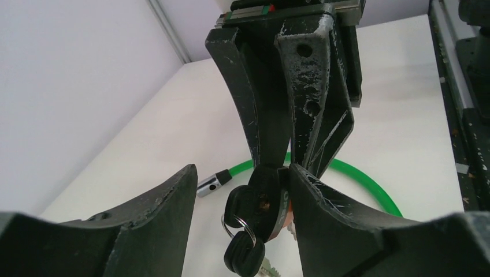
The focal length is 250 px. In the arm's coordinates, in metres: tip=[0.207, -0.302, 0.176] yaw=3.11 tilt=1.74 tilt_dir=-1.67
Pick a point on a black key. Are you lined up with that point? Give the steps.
Black key: at (242, 202)
Spot straight below the gripper: (306, 274)
Offset right in the picture ≈ 0.001 m
Offset up in the picture ≈ -0.026 m, after correcting for the viewing angle (in raw pixels, the point is above the landing spot)
Picture right, in the arm's axes = (cos(yaw), sin(yaw)) = (cos(3.11), sin(3.11)) = (-1.000, 0.032)
Picture up, in the arm's axes = (-sin(yaw), cos(yaw)) = (-0.032, -1.000)
Move = offset right × picture right + offset up × picture up = 0.001 × (-1.000, 0.032) + (-0.026) × (-0.032, -1.000) = (0.000, 0.026) m
Target = tip + move = (0.207, -0.302) + (0.000, 0.026) = (0.207, -0.276) m
Distance to move = √(0.000² + 0.026²) = 0.026 m
Lined up (within 0.02 m)? 0.026 ≥ 0.02, so no
